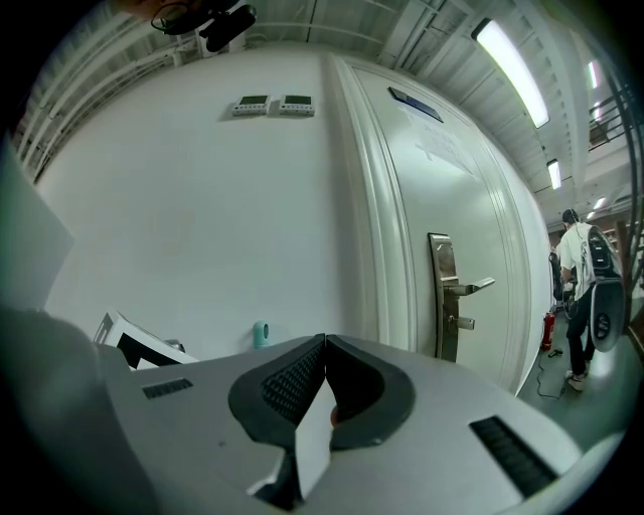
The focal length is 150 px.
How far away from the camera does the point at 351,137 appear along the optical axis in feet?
0.89

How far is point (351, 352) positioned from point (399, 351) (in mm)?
27

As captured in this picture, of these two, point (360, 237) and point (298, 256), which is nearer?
point (298, 256)

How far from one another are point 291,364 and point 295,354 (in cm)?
1.1

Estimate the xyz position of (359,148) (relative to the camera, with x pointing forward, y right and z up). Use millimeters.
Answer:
(257, 68, 216)

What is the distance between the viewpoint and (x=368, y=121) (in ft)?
1.06

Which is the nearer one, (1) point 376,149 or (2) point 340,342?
(2) point 340,342

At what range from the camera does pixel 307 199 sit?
24.9 centimetres

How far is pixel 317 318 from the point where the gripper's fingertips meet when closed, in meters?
0.12

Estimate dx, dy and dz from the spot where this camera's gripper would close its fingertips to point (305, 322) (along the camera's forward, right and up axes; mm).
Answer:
(109, -22, -43)

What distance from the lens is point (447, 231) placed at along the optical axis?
0.32m

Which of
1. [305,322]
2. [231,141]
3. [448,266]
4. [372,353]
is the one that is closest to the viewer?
[372,353]

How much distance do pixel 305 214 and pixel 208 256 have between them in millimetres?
167

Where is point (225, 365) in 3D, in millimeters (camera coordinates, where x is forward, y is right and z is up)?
(52, -44, -48)

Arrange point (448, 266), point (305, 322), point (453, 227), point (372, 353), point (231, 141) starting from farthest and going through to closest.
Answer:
point (453, 227), point (448, 266), point (231, 141), point (305, 322), point (372, 353)

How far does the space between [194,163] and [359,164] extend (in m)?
0.32

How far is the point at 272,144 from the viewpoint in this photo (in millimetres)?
254

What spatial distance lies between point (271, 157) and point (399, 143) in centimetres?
35.3

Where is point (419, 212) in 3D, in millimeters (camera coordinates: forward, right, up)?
(308, 215, 104)

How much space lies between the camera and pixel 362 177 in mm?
248

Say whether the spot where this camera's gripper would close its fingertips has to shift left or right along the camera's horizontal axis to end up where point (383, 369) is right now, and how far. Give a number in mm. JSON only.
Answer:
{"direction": "right", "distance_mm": 33}

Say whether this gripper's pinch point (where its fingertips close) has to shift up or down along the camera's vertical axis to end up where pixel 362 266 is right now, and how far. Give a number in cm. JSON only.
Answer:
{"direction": "up", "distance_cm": 4.0}

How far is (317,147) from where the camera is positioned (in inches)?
10.79

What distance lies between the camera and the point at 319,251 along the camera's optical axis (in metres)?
0.24

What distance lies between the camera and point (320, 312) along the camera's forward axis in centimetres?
22.3

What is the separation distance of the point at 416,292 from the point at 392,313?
7.5 cm

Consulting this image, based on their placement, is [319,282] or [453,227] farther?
[453,227]
